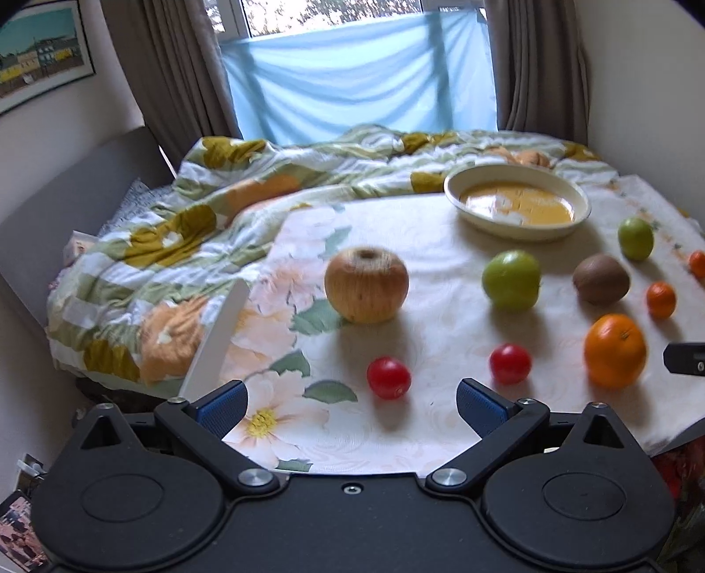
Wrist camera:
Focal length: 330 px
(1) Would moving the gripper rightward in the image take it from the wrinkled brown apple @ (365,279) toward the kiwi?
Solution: yes
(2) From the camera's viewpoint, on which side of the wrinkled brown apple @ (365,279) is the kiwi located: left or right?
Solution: right
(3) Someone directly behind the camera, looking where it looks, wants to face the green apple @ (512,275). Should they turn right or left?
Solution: right
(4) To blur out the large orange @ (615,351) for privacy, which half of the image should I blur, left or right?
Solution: right
